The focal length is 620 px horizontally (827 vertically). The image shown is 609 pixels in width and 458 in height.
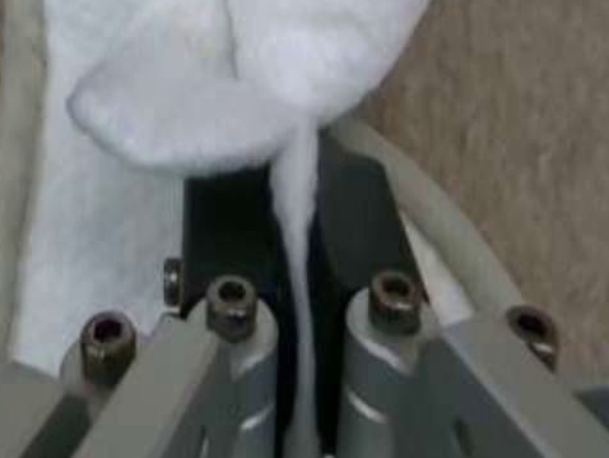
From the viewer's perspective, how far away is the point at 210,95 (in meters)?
0.116

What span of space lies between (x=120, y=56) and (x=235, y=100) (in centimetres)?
2.4

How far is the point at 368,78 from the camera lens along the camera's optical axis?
125 mm

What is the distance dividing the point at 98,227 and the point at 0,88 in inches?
1.30

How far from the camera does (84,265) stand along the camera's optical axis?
134mm

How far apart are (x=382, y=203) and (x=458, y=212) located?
0.030 m

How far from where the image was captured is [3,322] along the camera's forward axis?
0.449 feet

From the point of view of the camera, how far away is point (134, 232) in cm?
13.1

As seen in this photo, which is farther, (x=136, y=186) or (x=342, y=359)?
(x=136, y=186)

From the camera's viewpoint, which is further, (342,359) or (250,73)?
(250,73)

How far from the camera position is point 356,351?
9.2 cm

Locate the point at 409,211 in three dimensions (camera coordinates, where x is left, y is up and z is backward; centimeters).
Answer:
(-2.2, 0.3, -13.5)

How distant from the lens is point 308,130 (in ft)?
0.392

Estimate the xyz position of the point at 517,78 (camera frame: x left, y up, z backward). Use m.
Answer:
(-0.043, 0.023, -0.131)

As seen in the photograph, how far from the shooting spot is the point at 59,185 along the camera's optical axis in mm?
133

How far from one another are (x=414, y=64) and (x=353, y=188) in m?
0.031
